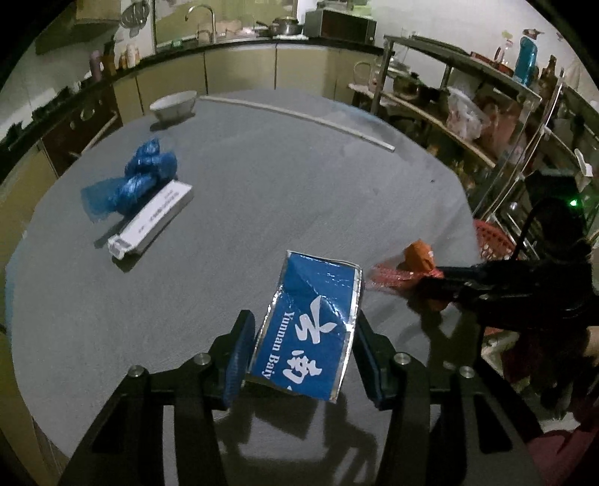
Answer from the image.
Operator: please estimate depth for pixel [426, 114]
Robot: 662 mm.
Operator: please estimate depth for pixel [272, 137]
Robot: 355 mm.
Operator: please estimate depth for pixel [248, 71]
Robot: 1011 mm.
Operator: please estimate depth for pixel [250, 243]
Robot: 224 mm.
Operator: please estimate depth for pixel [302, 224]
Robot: 242 mm.
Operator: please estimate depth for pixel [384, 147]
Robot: 367 mm.
